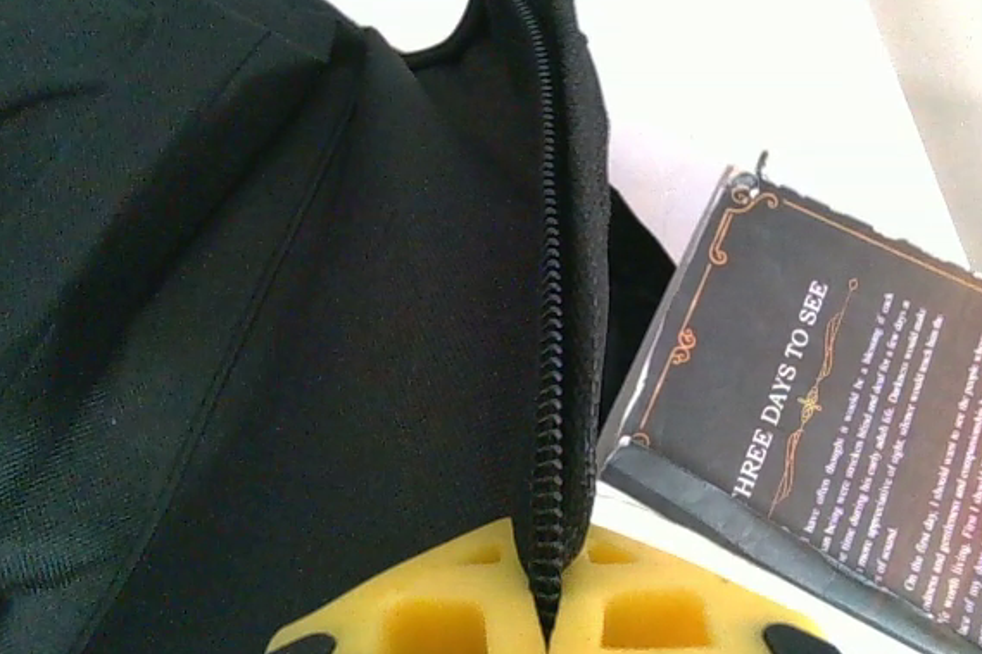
To place the bag located at [325, 287] at the black paperback book, the robot would have to move it horizontally to the right in the image.
The way the bag located at [325, 287] must go, vertically in the frame, to land at the black paperback book is down.
